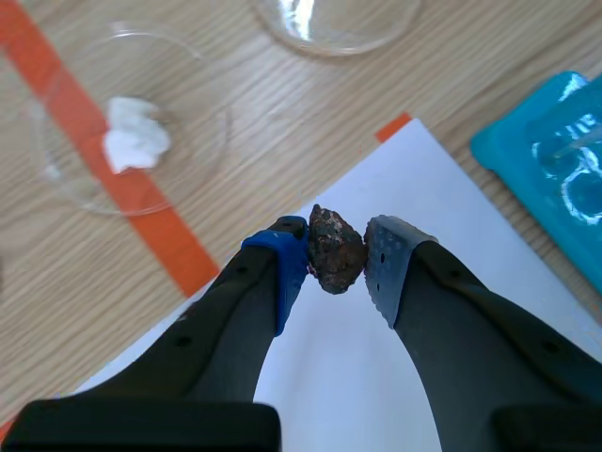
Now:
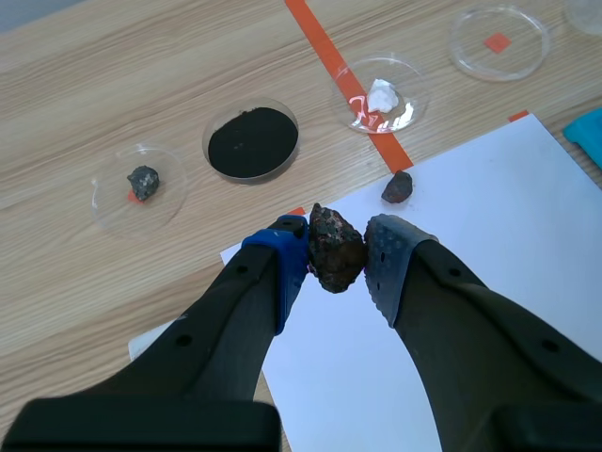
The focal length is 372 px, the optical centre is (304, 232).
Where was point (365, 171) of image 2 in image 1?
[135, 303]
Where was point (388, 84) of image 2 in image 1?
[139, 106]
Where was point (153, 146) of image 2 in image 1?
out of view
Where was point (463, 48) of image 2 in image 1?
out of view
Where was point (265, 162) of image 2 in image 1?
out of view
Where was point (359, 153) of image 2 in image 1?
[118, 265]
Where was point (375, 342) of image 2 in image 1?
out of view
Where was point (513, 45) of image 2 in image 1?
out of view
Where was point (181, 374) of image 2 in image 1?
on the gripper
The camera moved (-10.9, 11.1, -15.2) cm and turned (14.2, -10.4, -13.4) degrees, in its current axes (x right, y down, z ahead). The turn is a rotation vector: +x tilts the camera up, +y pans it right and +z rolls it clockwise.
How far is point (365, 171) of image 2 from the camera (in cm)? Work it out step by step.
Match in image 1: (135, 303)
Lens distortion: small
With the camera's turn undone = (135, 303) rotated by (-14.2, 10.4, 13.4) degrees = (180, 361)
Shift in y = 361 − 171 = 190 px
Pixels from centre = 361 − 232 = 129 px
Depth = (focal length × move down − pixels from centre × move ahead) ÷ shift = (372 × 11.1 − 129 × (-15.2)) ÷ 190 = (4129.2 − (-1960.8)) ÷ 190 = 6090 ÷ 190 = 32.1 cm
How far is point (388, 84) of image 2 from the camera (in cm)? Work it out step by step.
Match in image 1: (139, 106)
Lens distortion: small
With the camera's turn undone = (139, 106) rotated by (-14.2, 10.4, 13.4) degrees = (240, 183)
Shift in x = 240 − 388 = -148 px
Pixels from centre = 240 − 304 = -64 px
Depth = (focal length × move right − pixels from centre × move ahead) ÷ shift = (372 × (-10.9) − (-64) × (-15.2)) ÷ (-148) = (-4054.8 − 972.8) ÷ (-148) = -5027.6 ÷ (-148) = 34.0 cm
